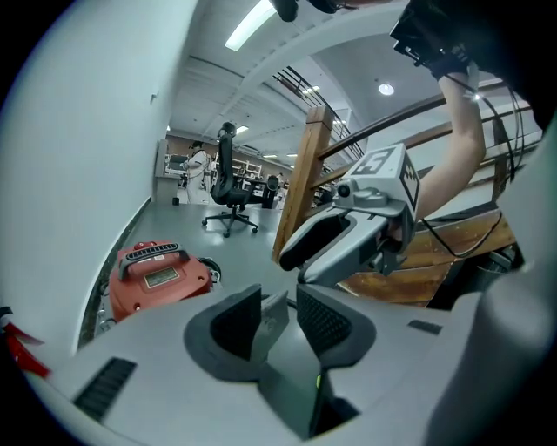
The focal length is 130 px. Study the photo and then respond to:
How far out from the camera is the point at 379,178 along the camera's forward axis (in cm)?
11.9

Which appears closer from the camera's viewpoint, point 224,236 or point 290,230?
point 290,230

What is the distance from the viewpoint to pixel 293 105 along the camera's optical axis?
7.995 ft

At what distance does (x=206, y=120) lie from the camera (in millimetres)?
3510

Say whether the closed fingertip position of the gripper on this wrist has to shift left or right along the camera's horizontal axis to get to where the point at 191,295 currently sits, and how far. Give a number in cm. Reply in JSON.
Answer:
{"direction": "left", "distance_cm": 15.2}

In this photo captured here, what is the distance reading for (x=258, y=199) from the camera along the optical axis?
1474 millimetres

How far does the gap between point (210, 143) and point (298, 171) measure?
6189mm

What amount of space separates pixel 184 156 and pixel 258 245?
4.635 meters

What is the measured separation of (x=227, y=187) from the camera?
1244 millimetres

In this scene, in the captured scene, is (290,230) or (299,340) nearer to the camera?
(299,340)

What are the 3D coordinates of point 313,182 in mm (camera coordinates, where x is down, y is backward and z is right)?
(-282, -897, 248)

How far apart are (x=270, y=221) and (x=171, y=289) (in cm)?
205.8

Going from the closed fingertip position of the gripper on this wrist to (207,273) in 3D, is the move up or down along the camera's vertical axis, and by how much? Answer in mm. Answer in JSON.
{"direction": "down", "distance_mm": 54}

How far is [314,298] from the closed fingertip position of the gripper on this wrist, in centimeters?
3.7

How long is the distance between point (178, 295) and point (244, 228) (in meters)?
1.531

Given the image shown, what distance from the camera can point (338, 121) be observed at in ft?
12.563

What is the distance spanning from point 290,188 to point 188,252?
0.932m

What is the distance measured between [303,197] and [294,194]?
2.89 inches

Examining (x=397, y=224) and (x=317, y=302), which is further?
(x=397, y=224)

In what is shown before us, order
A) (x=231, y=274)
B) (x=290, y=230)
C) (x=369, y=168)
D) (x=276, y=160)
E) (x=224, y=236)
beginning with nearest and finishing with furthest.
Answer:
(x=369, y=168) < (x=231, y=274) < (x=290, y=230) < (x=224, y=236) < (x=276, y=160)

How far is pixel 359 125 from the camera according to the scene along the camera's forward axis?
4.708m

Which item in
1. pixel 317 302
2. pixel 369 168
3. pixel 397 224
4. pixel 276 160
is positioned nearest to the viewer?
pixel 317 302

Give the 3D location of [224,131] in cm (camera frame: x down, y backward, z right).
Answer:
(-89.6, -109.0, -53.8)

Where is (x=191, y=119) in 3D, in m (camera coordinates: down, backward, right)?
(-3.550, -3.375, -3.008)

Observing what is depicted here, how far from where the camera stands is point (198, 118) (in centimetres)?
336.0

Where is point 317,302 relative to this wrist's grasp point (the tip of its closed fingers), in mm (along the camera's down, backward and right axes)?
(-3, 37, 16)

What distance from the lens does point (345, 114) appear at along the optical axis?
425.7 centimetres
